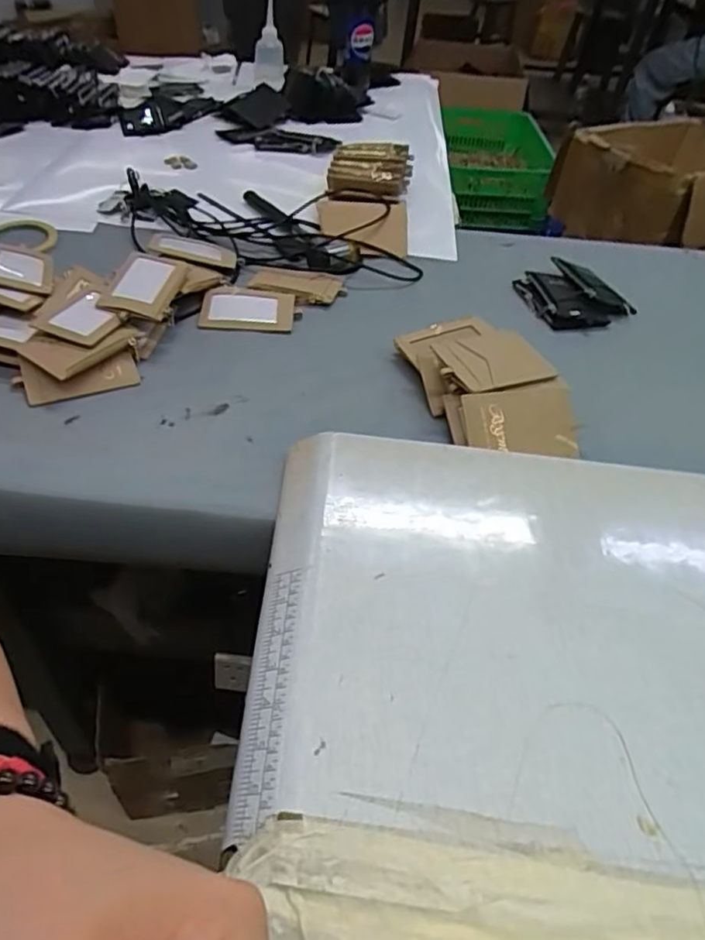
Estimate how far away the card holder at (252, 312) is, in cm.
74.7
